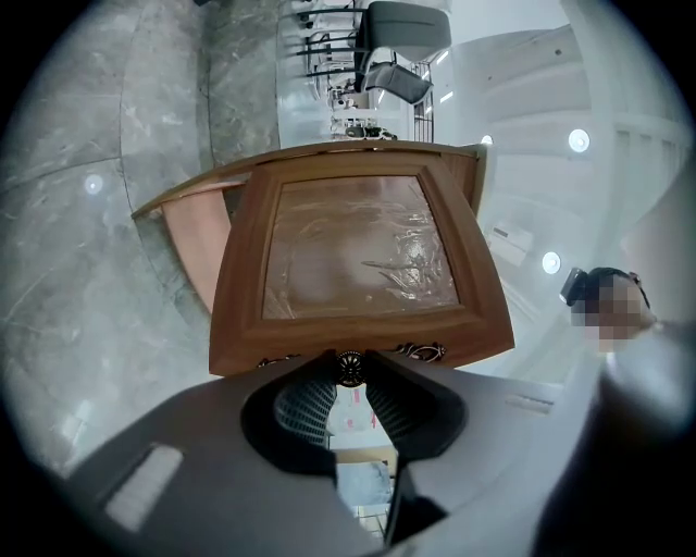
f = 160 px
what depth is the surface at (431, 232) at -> 14.2 cm
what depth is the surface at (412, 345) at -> 11.6 cm
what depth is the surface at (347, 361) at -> 9.9 cm
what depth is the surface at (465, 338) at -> 11.7 cm
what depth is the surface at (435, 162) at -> 16.8 cm
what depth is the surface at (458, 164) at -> 20.1 cm
